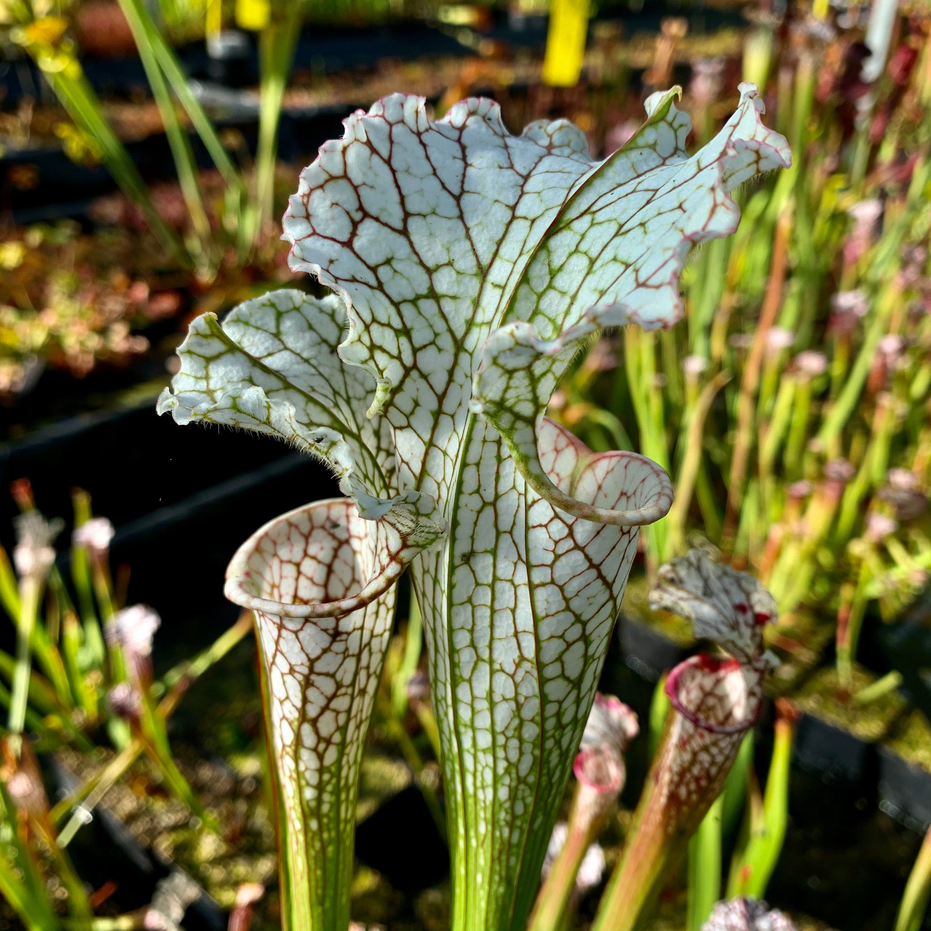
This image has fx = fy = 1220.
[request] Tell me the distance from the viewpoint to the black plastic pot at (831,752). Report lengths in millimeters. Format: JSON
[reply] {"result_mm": 1258}
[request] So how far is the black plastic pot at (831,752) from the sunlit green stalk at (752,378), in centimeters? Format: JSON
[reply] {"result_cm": 41.3}
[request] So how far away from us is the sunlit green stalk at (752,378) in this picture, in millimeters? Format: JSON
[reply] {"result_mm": 1364}
